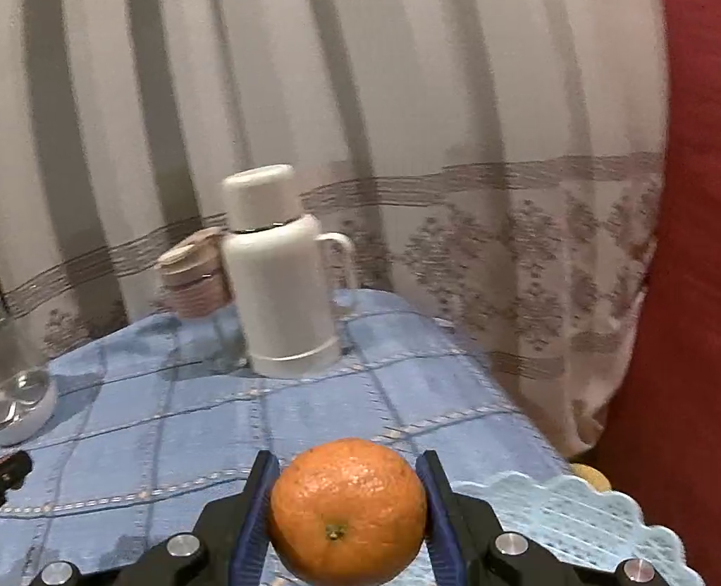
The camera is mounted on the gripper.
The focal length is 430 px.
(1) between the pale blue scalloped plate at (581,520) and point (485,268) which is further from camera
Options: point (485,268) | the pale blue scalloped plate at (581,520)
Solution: point (485,268)
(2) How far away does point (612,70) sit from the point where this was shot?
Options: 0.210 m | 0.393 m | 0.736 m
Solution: 0.736 m
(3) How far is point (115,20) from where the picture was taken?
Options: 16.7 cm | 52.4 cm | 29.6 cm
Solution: 52.4 cm
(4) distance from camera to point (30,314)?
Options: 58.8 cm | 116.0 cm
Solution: 58.8 cm
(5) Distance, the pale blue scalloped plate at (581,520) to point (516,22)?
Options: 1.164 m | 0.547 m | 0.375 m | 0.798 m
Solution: 0.798 m
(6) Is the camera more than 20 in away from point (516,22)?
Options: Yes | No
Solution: Yes
